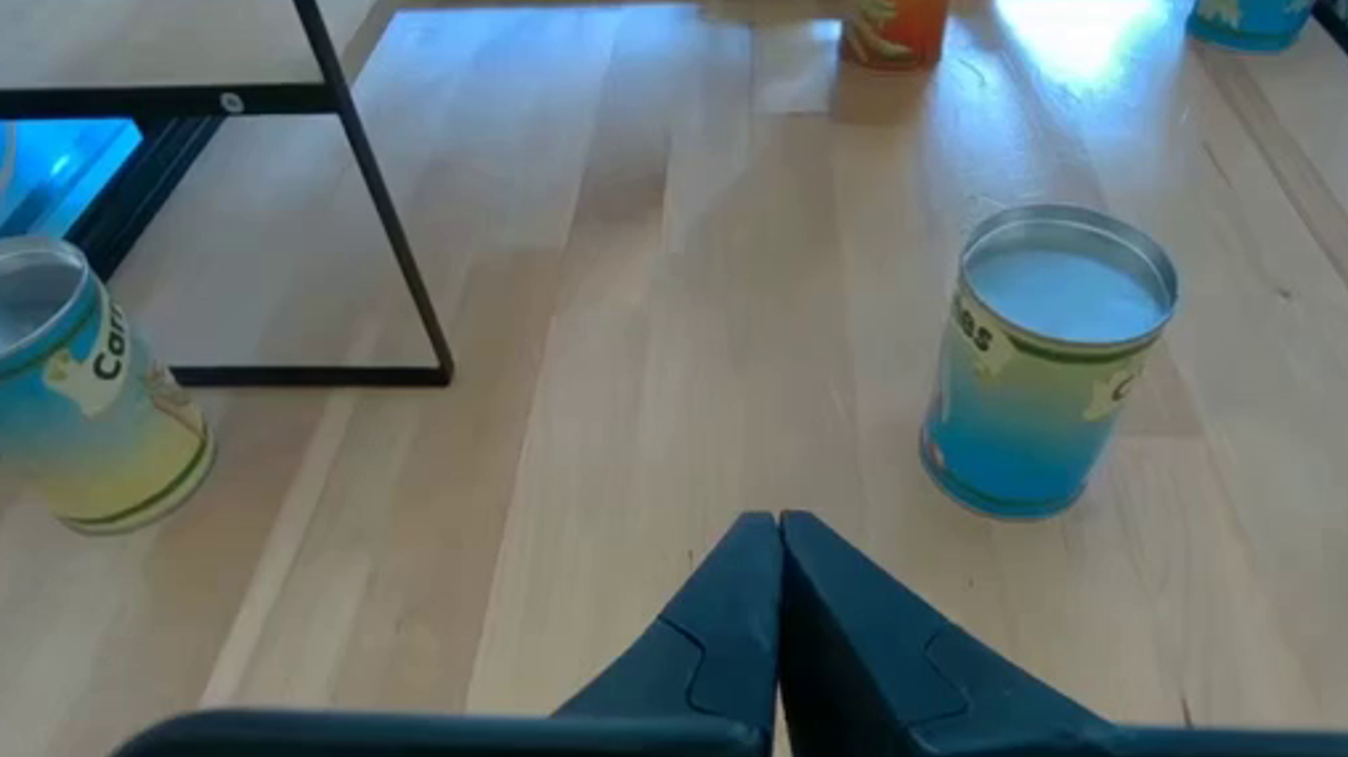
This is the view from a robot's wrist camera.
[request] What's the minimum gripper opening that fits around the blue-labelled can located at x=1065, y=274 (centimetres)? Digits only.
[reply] 6.1
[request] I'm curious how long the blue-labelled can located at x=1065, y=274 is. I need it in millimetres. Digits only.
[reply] 113
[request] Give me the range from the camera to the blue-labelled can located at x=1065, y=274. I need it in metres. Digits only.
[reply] 0.282
